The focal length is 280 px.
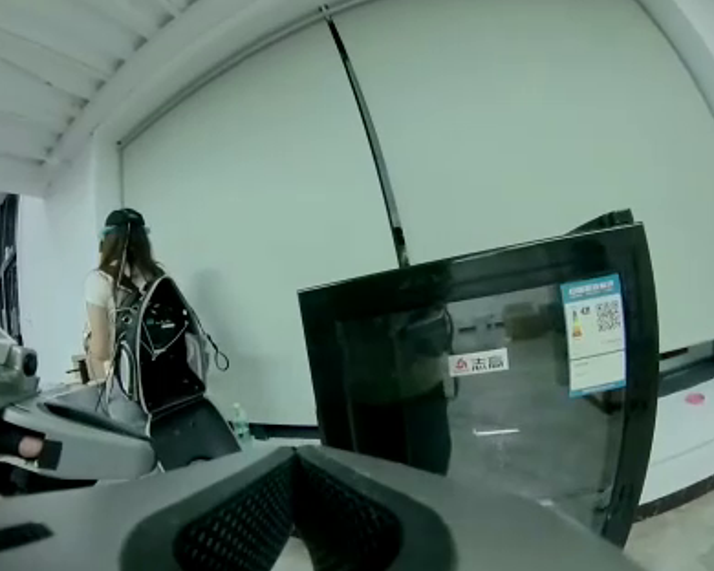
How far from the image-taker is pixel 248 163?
49.65 inches

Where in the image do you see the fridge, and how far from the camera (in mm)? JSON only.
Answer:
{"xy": [498, 381], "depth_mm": 251}

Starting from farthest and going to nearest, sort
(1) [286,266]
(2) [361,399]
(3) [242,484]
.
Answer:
1. (1) [286,266]
2. (2) [361,399]
3. (3) [242,484]

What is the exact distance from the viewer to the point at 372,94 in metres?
1.145

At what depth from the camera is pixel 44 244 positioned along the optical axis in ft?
5.071

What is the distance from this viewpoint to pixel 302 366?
1.170 metres

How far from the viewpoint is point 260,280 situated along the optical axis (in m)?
1.226

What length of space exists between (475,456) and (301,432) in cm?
115.5

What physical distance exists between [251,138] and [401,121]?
733 millimetres

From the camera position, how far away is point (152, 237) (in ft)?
4.651

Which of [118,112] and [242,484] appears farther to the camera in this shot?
[118,112]

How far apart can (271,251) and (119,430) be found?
3.728 ft

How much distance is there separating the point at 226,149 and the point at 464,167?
1.159 m

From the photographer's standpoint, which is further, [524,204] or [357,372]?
[524,204]

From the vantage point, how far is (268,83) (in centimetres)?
125.1

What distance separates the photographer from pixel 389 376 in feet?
0.910

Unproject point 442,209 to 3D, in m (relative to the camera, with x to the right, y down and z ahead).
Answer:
(0.335, -0.295, 1.081)

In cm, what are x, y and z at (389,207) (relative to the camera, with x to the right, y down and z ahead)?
(13.2, -31.1, 111.5)
